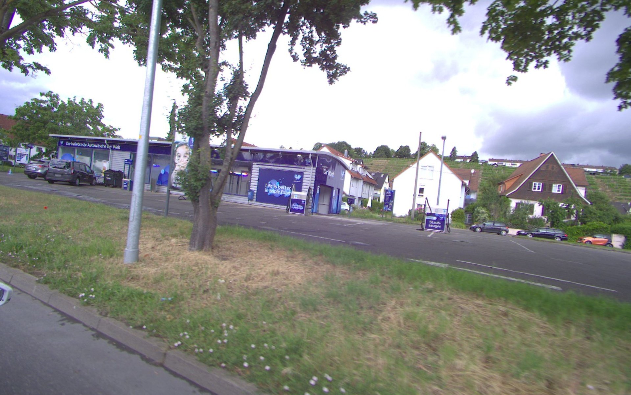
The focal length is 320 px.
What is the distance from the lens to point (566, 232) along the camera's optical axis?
124ft

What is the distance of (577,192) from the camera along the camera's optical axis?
41.5 meters

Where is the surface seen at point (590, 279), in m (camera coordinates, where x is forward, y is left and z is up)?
(7.79, -6.57, -1.68)

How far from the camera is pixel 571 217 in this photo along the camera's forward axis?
37384 millimetres

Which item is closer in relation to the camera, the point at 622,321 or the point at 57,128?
the point at 622,321

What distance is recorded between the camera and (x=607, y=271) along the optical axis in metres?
9.46

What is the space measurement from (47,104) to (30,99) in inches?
79.6

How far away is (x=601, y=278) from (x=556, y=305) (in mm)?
5492

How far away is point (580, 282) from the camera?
726 centimetres

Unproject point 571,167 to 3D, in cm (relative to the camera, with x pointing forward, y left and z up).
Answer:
(4155, -3255, 484)

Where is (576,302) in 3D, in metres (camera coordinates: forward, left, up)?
(4.30, -3.45, -1.22)

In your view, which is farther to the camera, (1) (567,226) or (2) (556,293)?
(1) (567,226)

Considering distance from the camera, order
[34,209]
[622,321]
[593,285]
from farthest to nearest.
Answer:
1. [34,209]
2. [593,285]
3. [622,321]

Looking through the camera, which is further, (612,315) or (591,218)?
(591,218)

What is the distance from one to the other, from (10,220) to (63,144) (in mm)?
31253

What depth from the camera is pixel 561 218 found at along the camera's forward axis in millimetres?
38679

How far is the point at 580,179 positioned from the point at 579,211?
1083 cm

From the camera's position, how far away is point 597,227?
36583 millimetres

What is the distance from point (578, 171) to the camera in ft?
152

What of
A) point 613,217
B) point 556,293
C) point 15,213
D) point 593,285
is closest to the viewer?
point 556,293

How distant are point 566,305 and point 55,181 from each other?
97.9 feet

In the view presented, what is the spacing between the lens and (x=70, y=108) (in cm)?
4072

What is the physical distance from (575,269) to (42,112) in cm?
5116
